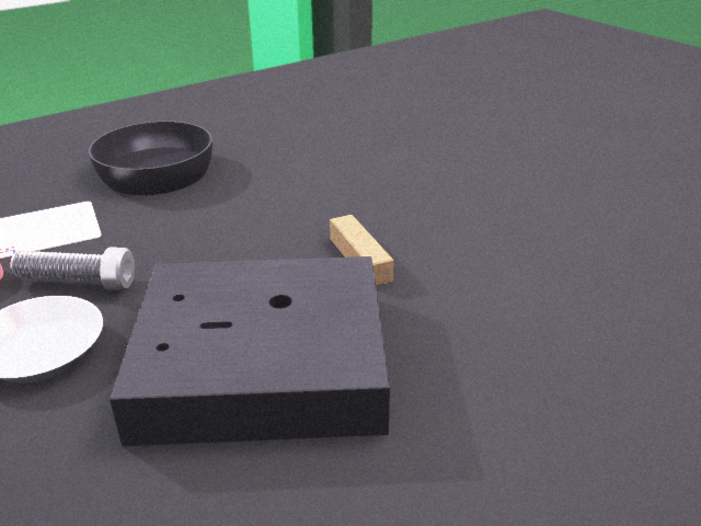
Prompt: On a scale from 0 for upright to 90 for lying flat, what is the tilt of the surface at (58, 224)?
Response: 90°

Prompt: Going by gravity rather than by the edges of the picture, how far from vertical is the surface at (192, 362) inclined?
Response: 90°

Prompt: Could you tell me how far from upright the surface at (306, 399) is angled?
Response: 0°

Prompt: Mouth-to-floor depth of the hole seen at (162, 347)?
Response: 4 millimeters

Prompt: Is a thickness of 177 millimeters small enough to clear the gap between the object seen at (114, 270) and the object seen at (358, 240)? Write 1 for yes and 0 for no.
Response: 0

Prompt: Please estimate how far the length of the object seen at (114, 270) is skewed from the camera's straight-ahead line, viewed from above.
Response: 84°

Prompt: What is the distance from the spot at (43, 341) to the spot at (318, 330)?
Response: 150 millimeters

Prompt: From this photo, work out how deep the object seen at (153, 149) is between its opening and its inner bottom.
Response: 20 millimeters

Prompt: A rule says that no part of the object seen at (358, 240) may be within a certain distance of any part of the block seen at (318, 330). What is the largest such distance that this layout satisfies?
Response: 10 millimeters

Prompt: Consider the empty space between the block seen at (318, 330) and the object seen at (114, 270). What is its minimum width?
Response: 25 millimeters

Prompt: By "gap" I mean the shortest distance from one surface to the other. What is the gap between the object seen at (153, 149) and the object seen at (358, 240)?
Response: 127 millimeters

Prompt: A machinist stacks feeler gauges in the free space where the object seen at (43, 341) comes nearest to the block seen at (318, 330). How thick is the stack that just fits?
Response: 23 millimeters

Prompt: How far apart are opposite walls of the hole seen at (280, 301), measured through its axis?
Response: 12 millimeters

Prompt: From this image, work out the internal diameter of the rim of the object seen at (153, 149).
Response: 87 millimeters

